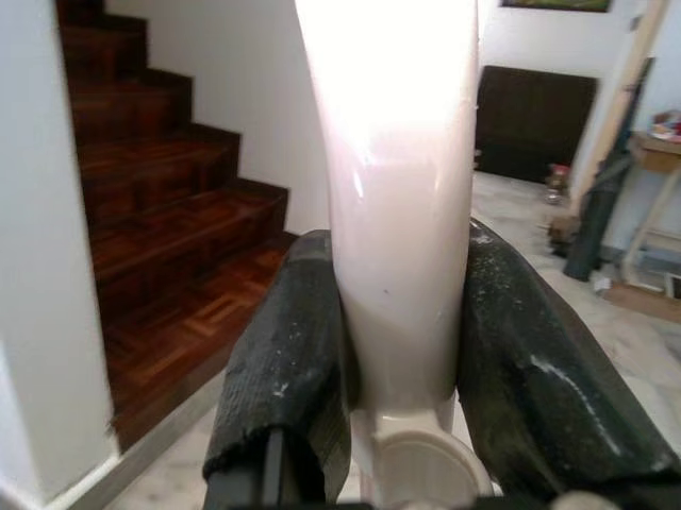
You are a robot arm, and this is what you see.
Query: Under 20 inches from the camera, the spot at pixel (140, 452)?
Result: no
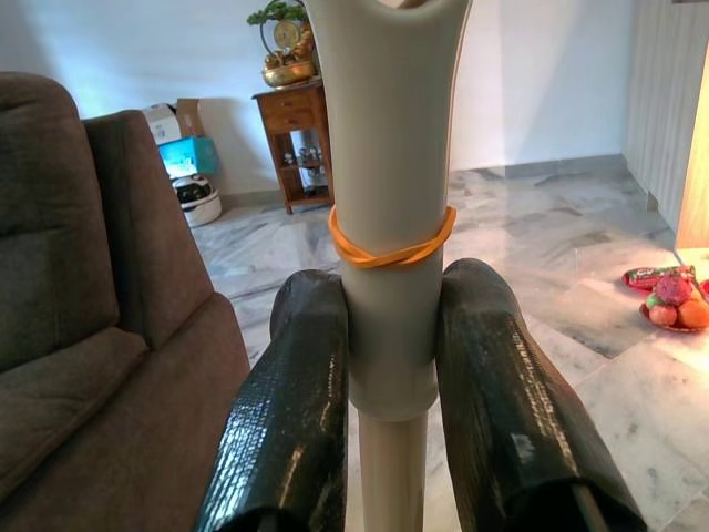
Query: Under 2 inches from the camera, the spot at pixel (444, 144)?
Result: no
